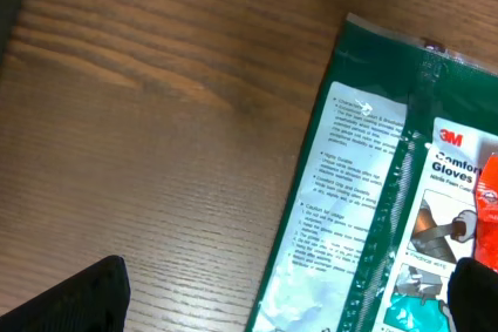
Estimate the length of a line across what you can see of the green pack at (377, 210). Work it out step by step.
True span ≈ 11.6 cm
Edges: (293, 183), (473, 241)
Span in the image = √((473 − 293)² + (241 − 183)²) = 189 px
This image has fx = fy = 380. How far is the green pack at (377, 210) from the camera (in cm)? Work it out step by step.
Depth = focal length × true span ÷ span in the image = 380 × 11.6 ÷ 189 = 23.3 cm
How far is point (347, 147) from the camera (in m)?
0.24
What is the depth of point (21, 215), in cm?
23.8
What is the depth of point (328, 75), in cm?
24.7
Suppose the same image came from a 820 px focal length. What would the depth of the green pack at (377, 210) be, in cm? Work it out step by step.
Depth = focal length × true span ÷ span in the image = 820 × 11.6 ÷ 189 = 50.3 cm
